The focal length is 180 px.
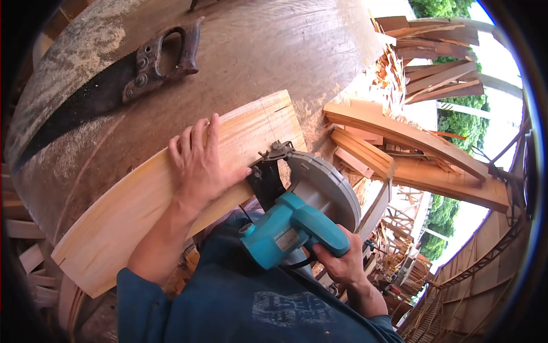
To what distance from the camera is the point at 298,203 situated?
0.969 ft

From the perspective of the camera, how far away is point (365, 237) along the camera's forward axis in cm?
113.6

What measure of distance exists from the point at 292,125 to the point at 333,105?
4.928 feet

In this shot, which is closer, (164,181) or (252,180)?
(164,181)

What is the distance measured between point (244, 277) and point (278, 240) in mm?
104

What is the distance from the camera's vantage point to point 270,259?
27.1cm

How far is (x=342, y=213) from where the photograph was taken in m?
0.29

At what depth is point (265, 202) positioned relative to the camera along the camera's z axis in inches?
15.80

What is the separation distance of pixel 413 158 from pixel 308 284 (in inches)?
90.77

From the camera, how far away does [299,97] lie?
1.421 ft

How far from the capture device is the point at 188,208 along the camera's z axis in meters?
0.26

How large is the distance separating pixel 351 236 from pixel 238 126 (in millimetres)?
281

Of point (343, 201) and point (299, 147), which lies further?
point (299, 147)

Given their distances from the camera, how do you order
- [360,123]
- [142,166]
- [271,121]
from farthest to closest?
[360,123], [271,121], [142,166]

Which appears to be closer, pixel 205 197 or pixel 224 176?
pixel 205 197

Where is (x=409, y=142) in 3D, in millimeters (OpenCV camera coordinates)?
(1256, -287, 1189)

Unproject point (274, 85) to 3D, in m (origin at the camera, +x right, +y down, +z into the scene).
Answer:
(0.012, -0.218, 0.392)

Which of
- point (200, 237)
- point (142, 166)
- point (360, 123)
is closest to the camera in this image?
point (142, 166)

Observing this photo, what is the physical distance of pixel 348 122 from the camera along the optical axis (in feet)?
4.84

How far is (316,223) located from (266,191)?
6.68 inches

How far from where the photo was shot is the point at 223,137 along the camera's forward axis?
1.037 ft

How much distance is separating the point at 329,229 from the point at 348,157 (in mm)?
1661

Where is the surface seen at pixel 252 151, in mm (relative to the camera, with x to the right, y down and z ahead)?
(-35, -46, 356)
